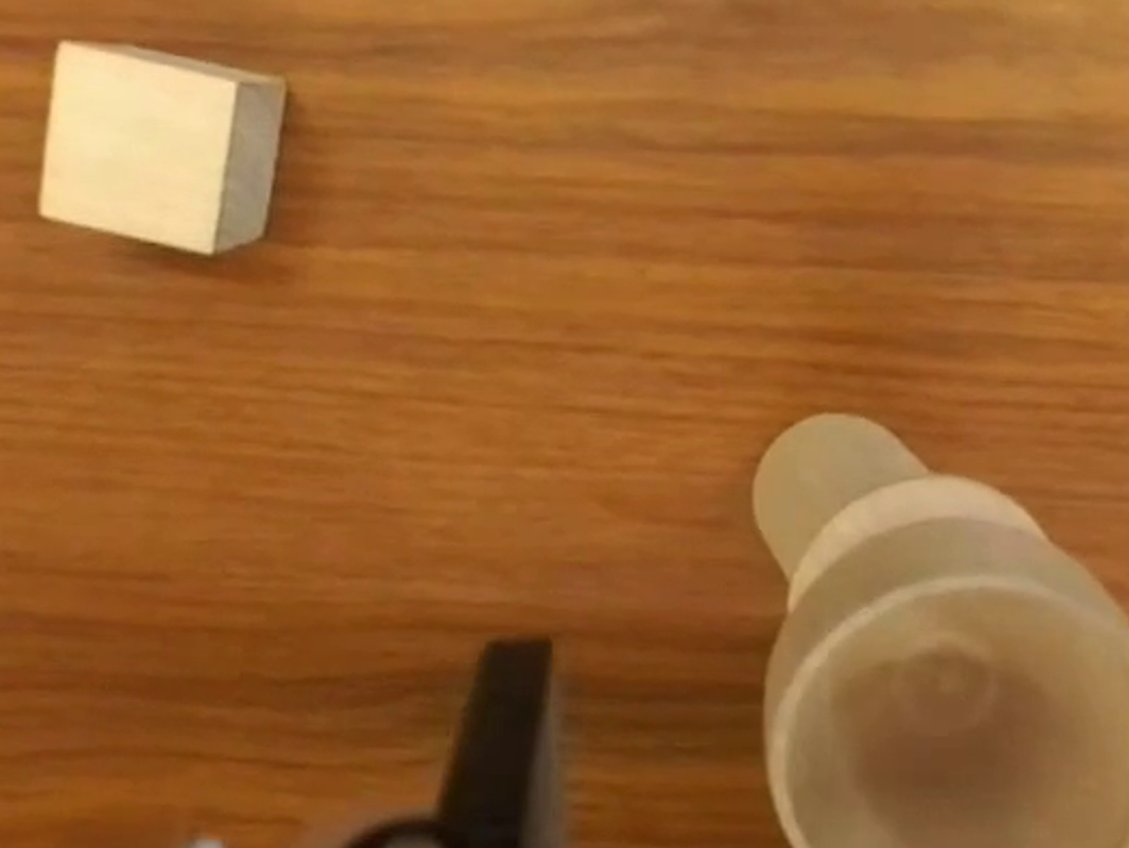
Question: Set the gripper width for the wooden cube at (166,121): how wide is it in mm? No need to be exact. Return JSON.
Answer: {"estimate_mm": 37}

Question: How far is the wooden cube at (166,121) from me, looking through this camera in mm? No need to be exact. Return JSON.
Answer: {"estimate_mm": 263}

